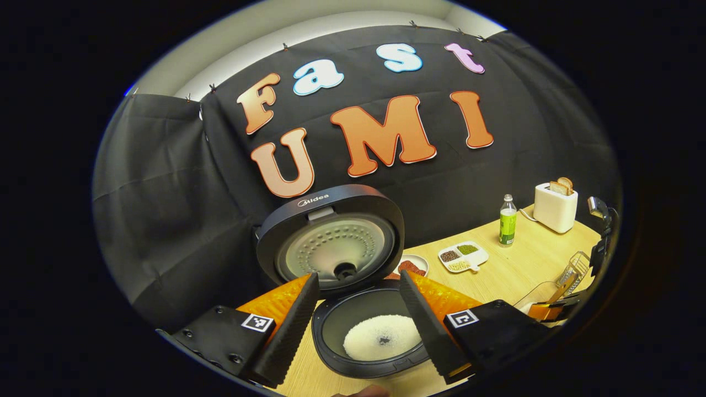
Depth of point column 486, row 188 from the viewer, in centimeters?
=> 57.2cm
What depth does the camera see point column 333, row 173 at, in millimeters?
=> 676mm
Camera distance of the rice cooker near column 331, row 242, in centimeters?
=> 25.8cm
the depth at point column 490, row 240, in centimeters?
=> 50.0cm
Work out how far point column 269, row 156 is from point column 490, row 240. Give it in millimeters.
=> 1000mm
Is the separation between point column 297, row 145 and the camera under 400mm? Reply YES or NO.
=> NO
